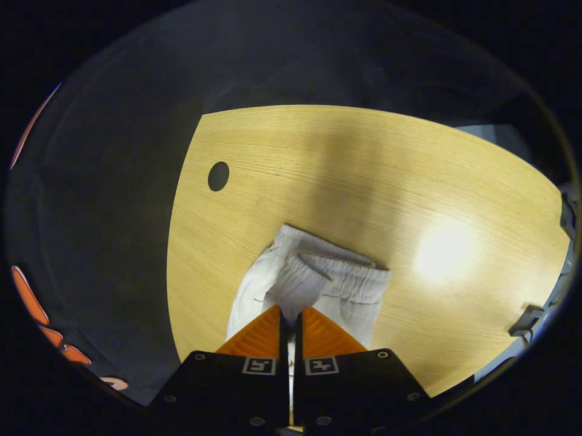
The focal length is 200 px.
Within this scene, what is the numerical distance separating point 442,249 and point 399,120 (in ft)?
0.601

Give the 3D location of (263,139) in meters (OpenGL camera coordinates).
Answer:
(-0.041, 0.135, -0.270)

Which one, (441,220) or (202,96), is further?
(202,96)

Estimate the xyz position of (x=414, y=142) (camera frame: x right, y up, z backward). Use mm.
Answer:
(147, 103, -180)

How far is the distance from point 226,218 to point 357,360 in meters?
0.277

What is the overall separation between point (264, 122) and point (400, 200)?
23.5 cm

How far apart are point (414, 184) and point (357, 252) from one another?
0.110 metres

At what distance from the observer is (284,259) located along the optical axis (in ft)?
0.770

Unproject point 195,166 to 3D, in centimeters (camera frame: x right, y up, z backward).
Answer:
(-18.8, 11.6, -33.8)

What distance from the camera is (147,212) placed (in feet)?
1.062

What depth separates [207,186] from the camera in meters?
0.318

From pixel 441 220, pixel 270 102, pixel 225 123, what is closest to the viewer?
pixel 441 220

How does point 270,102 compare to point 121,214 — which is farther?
point 270,102

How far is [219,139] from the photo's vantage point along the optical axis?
312 millimetres

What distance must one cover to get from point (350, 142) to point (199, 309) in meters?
0.432

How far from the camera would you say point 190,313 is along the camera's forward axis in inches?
13.84

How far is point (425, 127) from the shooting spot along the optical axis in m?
0.172

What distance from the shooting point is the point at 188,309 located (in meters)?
0.354

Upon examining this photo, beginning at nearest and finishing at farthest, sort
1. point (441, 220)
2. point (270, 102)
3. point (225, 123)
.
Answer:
point (441, 220) < point (225, 123) < point (270, 102)

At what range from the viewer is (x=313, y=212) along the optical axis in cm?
23.3

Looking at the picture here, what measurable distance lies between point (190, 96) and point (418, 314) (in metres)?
0.576

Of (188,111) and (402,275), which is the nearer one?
(402,275)

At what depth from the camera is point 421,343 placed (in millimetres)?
156
